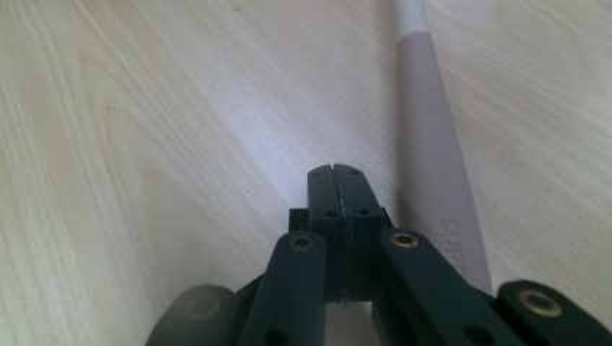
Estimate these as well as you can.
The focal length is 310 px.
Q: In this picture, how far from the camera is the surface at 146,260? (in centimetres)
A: 11.2 cm
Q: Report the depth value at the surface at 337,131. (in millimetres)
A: 128 mm
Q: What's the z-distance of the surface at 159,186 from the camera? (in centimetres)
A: 12.4 cm
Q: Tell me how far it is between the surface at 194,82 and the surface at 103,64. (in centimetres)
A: 5.3 cm
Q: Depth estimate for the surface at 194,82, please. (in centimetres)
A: 14.6 cm
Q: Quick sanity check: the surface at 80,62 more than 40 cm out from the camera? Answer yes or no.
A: no
